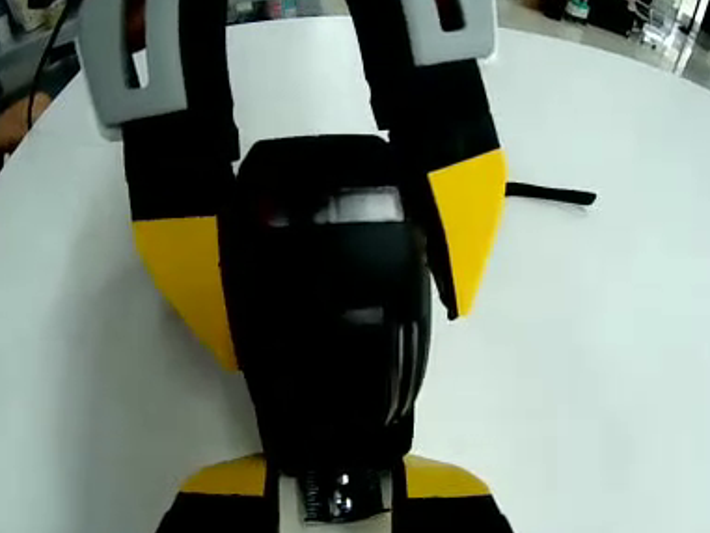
Q1. I want to know how far the black tape measure at [330, 308] is from the camera. Answer in a sentence.
A1. The black tape measure at [330, 308] appears at a camera distance of 78 millimetres.

Q2. how far away is the spot at pixel [101, 8] from the camera in this shot
Answer in a sentence.
A2. Measured from the camera, the spot at pixel [101, 8] is 61 millimetres away.

Q3. The small metal blade hook at [334, 498] is how far from the black tape measure at [330, 308]? Answer in a sentence.
A3. From the black tape measure at [330, 308] to the small metal blade hook at [334, 498] it is 66 millimetres.

Q4. Which one is closer to the lens, the small metal blade hook at [334, 498] or the spot at pixel [140, 19], in this image? Answer in a sentence.
A4. Between the spot at pixel [140, 19] and the small metal blade hook at [334, 498], the nearer to the camera turns out to be the spot at pixel [140, 19].

Q5. camera distance: the spot at pixel [451, 407] less than the spot at pixel [504, 8]? Write 1 for yes and 0 for no.
A5. 1

Q6. Need the closer of the spot at pixel [535, 49] and the spot at pixel [23, 325] to the camera. Answer in a sentence.
A6. Of the spot at pixel [535, 49] and the spot at pixel [23, 325], the one in front from the camera's view is the spot at pixel [23, 325].

Q7. At what distance from the camera does the spot at pixel [640, 496] appear? Answer in a sentence.
A7. The camera depth at the spot at pixel [640, 496] is 109 millimetres.

Q8. Give the 3D distance separating the spot at pixel [640, 496] and the spot at pixel [451, 407]. Answer in a sentence.
A8. The distance of the spot at pixel [640, 496] from the spot at pixel [451, 407] is about 97 millimetres.

